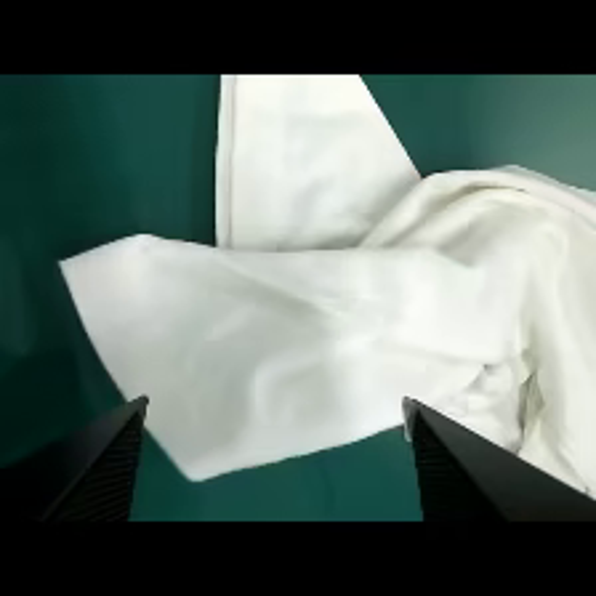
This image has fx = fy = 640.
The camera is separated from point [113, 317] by 233 millimetres.
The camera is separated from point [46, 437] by 224 millimetres.
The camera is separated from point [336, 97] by 281 millimetres.
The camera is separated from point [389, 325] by 289 millimetres.
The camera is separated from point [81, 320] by 229 millimetres.
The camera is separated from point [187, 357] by 250 millimetres.
